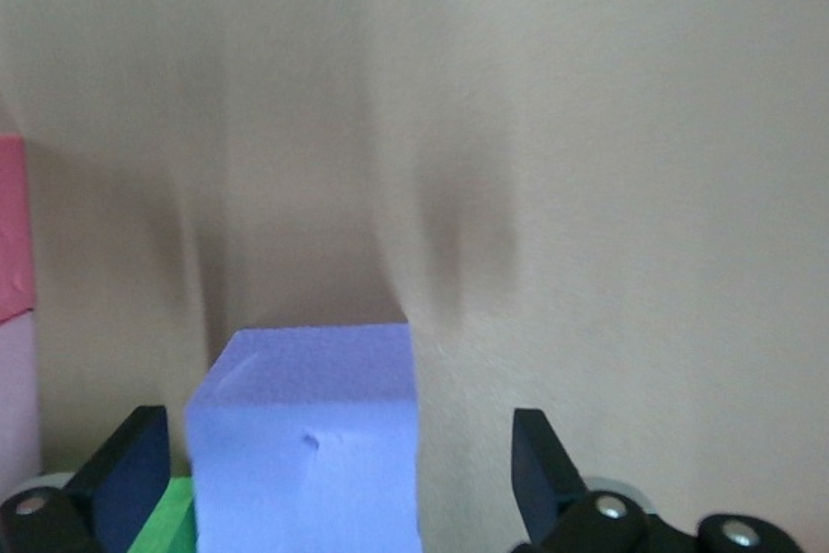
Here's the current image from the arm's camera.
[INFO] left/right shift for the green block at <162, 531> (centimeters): left 5.7
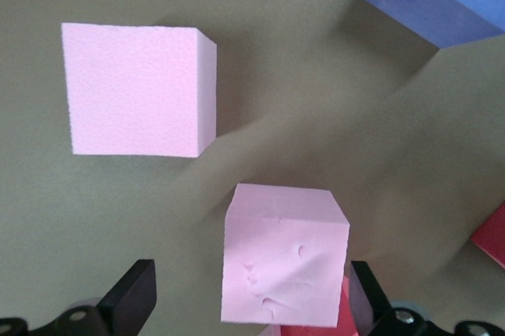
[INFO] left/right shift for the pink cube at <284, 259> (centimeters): right 1.6
